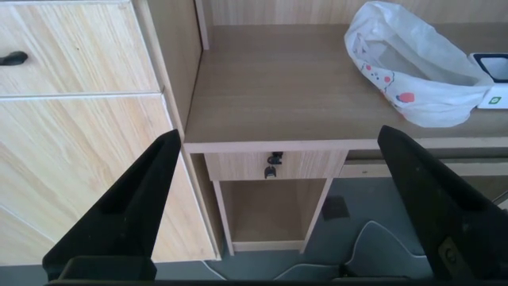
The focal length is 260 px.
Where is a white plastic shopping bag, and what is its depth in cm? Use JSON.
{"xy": [441, 98], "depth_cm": 47.2}
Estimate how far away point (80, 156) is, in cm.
50.5
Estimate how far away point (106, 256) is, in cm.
6.8
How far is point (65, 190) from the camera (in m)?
0.594
